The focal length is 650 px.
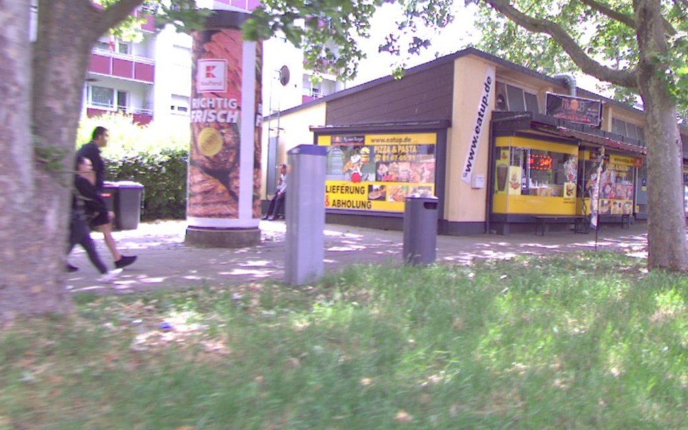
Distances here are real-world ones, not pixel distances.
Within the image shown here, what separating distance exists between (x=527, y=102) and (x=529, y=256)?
8.51 meters

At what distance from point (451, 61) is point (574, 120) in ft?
13.1

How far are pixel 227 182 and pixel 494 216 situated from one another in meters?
7.29

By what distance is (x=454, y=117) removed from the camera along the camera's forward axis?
1548cm

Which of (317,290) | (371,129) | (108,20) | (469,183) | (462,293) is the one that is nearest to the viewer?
(108,20)

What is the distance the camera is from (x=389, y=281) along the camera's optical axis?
697 cm

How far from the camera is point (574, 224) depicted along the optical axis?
19157 mm

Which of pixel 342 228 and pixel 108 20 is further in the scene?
pixel 342 228

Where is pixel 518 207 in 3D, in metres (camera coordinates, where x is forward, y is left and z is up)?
(16.26, -4.43, 0.19)

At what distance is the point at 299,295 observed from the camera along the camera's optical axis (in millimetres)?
6775

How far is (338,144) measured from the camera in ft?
59.0

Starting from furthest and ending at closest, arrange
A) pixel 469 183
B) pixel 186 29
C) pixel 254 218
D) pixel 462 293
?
pixel 469 183 → pixel 254 218 → pixel 462 293 → pixel 186 29

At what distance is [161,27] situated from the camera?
4.99 meters

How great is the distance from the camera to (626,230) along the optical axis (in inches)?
722

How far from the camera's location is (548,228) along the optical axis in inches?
680

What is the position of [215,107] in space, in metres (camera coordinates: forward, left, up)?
(12.06, 2.35, 1.90)

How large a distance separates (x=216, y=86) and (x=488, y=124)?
284 inches

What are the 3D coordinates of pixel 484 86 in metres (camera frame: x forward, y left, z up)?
(15.91, -3.51, 3.09)

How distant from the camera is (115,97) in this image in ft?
133

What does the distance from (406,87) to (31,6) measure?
12.6 meters

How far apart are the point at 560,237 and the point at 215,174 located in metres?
8.04

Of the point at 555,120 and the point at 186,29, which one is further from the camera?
the point at 555,120

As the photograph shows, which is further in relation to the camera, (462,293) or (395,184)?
(395,184)
